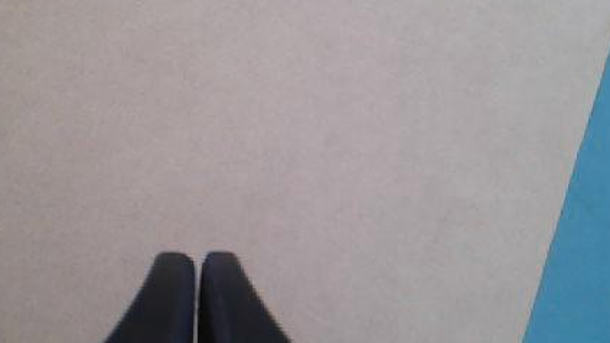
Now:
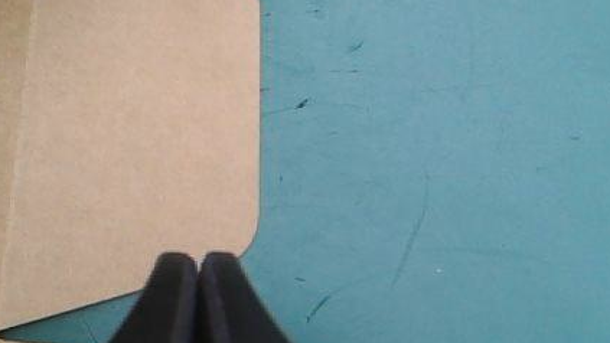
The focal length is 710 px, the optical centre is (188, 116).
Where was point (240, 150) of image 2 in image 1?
out of view
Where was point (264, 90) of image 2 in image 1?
out of view
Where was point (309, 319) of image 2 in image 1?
out of view
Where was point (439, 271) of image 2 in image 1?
out of view
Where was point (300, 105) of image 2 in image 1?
out of view
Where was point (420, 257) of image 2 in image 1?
out of view
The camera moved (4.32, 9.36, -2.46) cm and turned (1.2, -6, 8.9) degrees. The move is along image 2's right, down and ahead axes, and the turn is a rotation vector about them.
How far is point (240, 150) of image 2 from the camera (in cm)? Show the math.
In image 1: out of view, so can't triangulate
Depth ≈ 27.8 cm
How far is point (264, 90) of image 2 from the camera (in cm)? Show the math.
In image 1: out of view, so can't triangulate
Depth ≈ 28.6 cm
